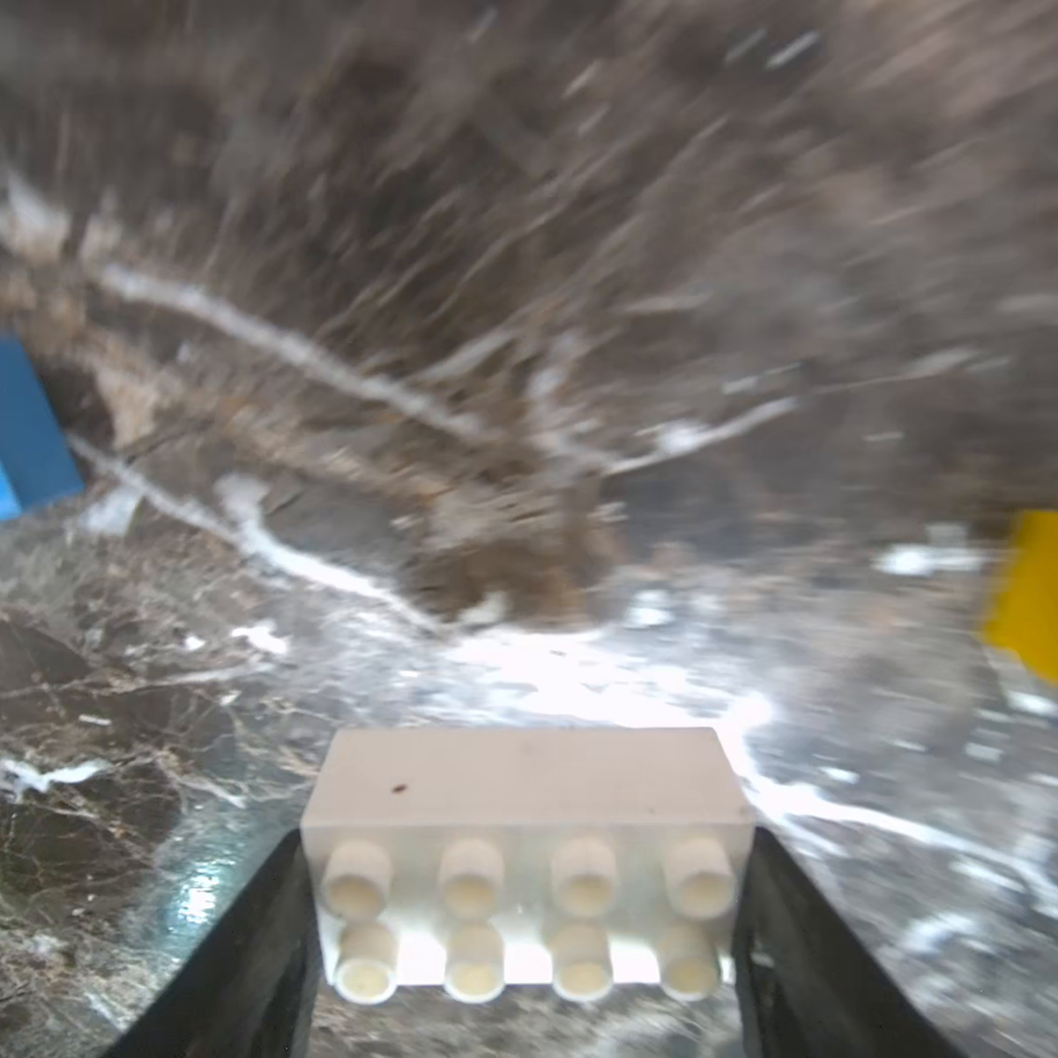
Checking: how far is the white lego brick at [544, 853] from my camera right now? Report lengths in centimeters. 8.3 cm
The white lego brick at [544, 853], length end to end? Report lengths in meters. 0.062 m
